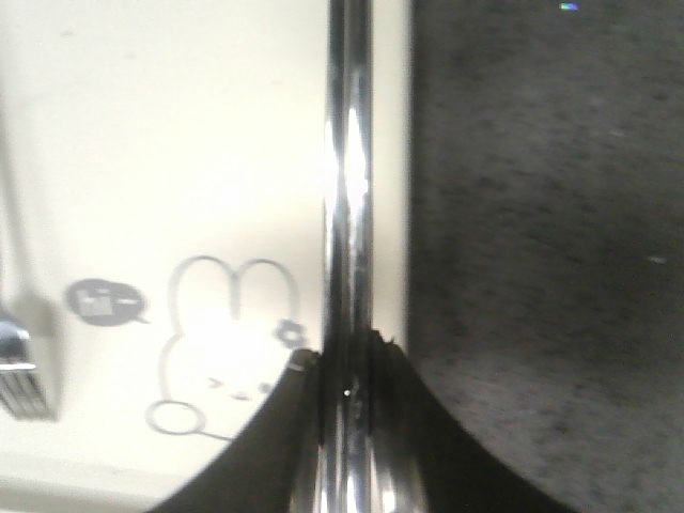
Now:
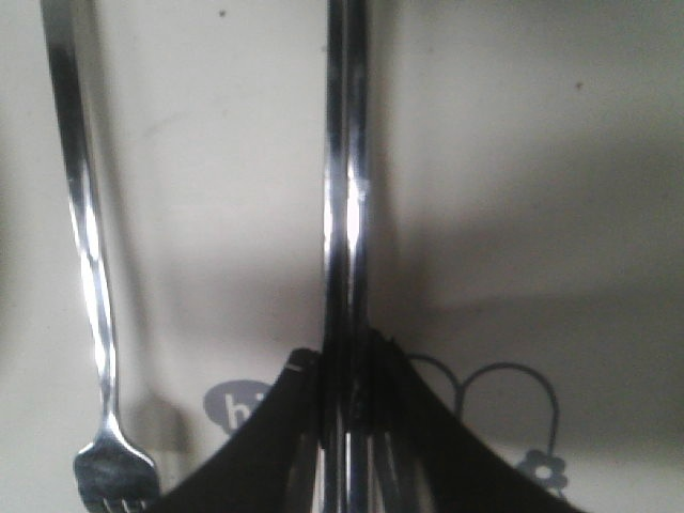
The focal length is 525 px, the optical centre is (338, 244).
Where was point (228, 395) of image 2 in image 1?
[81, 291]
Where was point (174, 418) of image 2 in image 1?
[44, 312]
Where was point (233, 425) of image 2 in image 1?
[86, 315]
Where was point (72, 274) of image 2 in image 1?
out of view
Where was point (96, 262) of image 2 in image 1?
out of view
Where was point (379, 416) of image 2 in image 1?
on the gripper
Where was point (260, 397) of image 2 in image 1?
[105, 291]
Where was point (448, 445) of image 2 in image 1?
on the gripper
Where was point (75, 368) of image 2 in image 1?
out of view
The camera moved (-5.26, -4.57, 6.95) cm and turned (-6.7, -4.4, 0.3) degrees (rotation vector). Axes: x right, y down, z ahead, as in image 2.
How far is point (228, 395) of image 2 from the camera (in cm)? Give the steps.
In image 1: (81, 291)
Lens distortion: small
With the camera's turn undone = (81, 291) rotated by (6.7, 4.4, -0.3) degrees = (130, 230)
Parallax in y = 230 − 395 = -165 px
Pixels from centre = 230 − 244 = -14 px
Depth = (focal length × move down − pixels from centre × move ahead) ÷ parallax = (525 × (-4.57) − (-14) × 6.95) ÷ (-165) = (-2399.25 − (-97.3)) ÷ (-165) = -2301.95 ÷ (-165) = 14.0 cm
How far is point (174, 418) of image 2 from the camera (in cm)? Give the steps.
In image 1: (44, 312)
Lens distortion: small
With the camera's turn undone = (44, 312) rotated by (6.7, 4.4, -0.3) degrees = (97, 250)
Parallax in y = 250 − 418 = -168 px
Pixels from centre = 250 − 244 = 6 px
Depth = (focal length × move down − pixels from centre × move ahead) ÷ parallax = (525 × (-4.57) − 6 × 6.95) ÷ (-168) = (-2399.25 − 41.7) ÷ (-168) = -2440.95 ÷ (-168) = 14.5 cm
